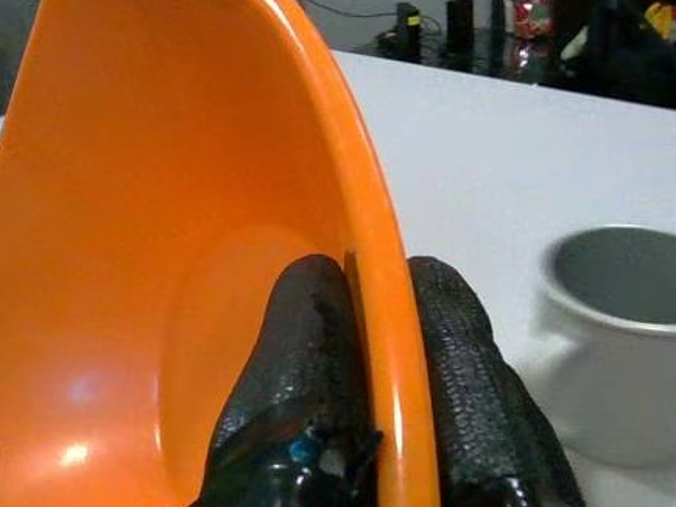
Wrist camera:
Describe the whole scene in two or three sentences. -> Two dark, textured gripper fingers are pinching the rim of a shiny orange bowl, one inside it and one outside. A pale cup stands to the right on a white surface. Dark, cluttered items are visible in the background.
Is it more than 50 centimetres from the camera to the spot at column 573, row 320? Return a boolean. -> False
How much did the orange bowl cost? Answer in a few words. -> Can't tell from the photo.
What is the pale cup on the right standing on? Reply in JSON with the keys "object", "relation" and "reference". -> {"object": "pale cup", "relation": "on", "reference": "white surface"}
